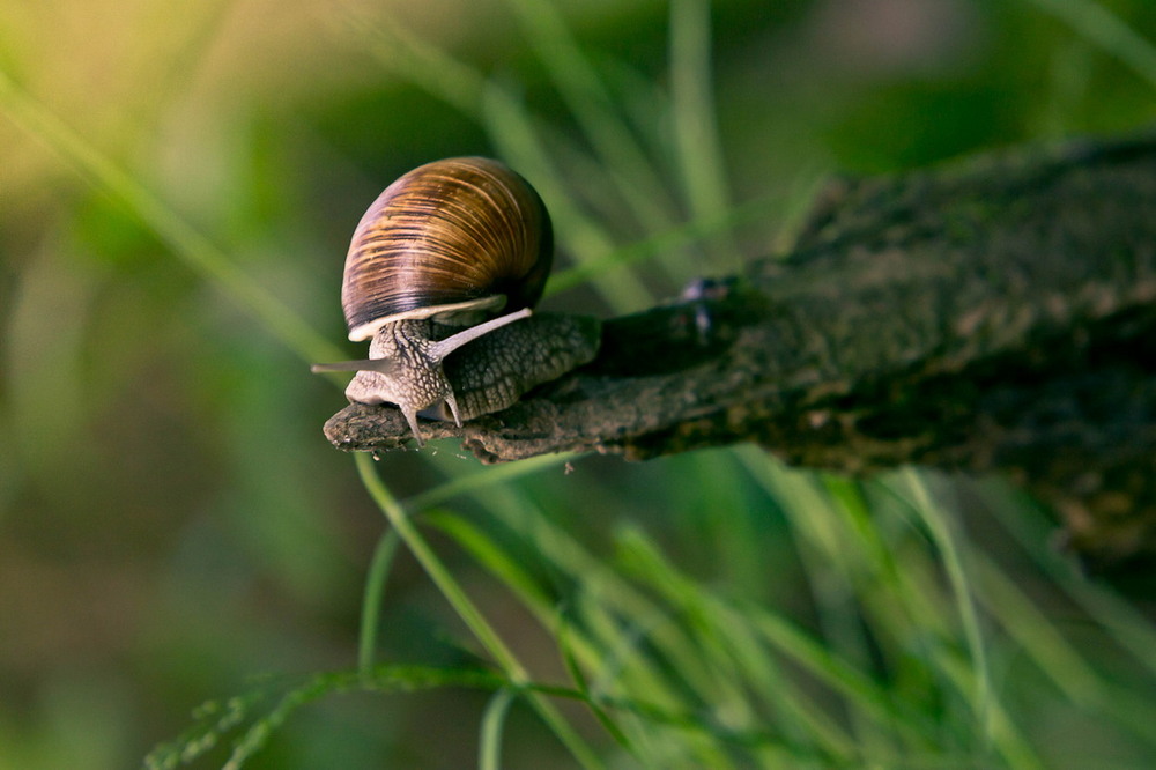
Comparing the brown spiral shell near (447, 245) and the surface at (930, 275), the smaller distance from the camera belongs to the brown spiral shell near (447, 245).
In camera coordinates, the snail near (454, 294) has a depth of 172 millimeters.
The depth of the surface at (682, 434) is 176 millimeters.
